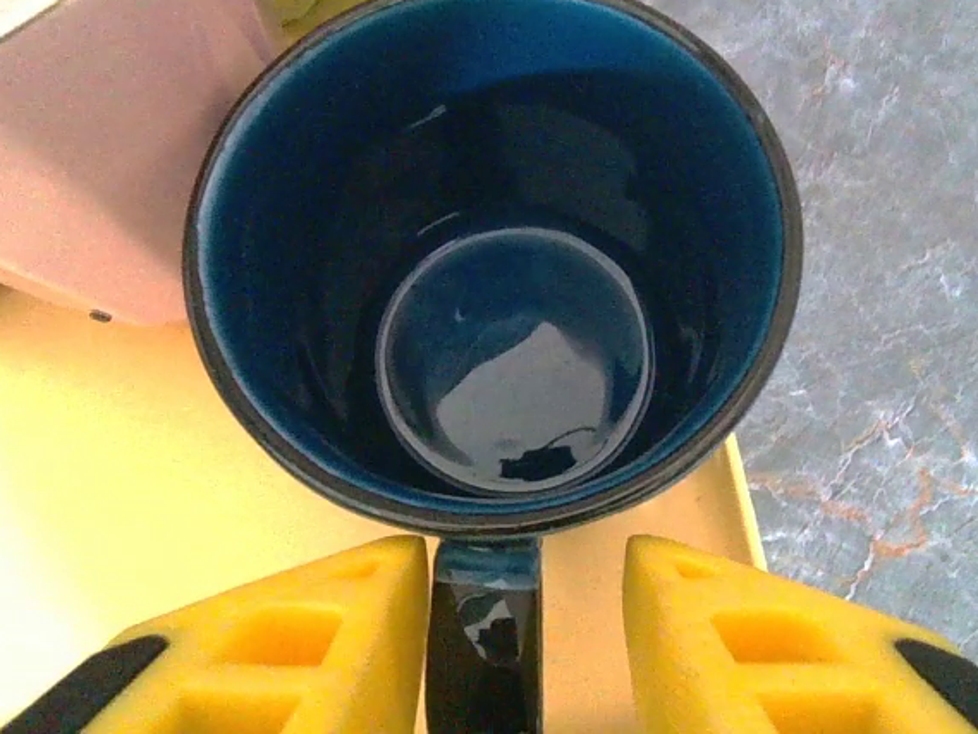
Question: would the gripper's fingertips end up beyond the yellow tray located at (x=126, y=501) after going 4.9 in forward?
A: No B: Yes
Answer: B

Question: Which way, left or right, should the yellow tray located at (x=126, y=501) be dragged across the image to reach the dark blue mug?
A: right B: left
Answer: A

Question: Moving 7 in along the pointing direction, do the gripper's fingertips undershoot the dark blue mug?
A: Yes B: No
Answer: B

Question: Does the dark blue mug need to move down or up in the image so that it reaches the yellow tray located at (x=126, y=501)?
A: down B: up
Answer: A

